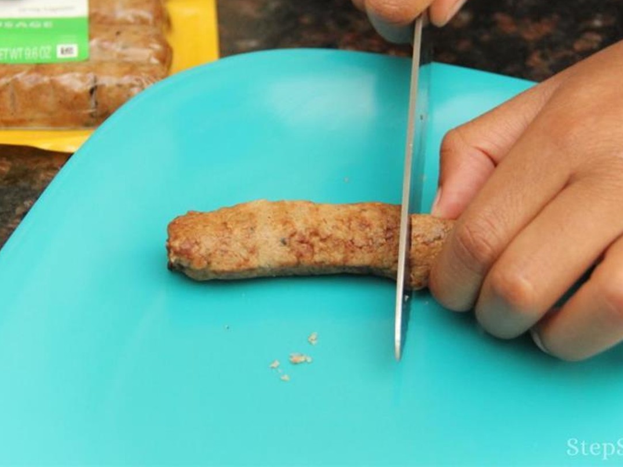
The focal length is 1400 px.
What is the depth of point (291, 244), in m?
0.36
